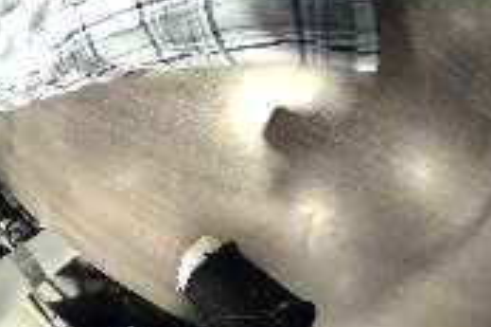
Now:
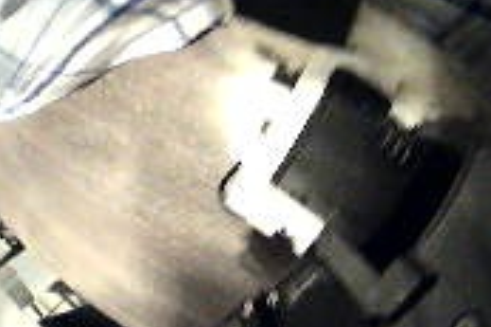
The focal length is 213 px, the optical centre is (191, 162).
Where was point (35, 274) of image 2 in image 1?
[54, 252]
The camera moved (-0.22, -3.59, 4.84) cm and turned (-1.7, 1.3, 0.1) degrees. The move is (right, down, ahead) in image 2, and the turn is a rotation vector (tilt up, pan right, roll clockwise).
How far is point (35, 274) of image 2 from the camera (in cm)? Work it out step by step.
In image 1: (54, 252)
Lens distortion: too large to triangulate
Estimated depth ≈ 34.1 cm
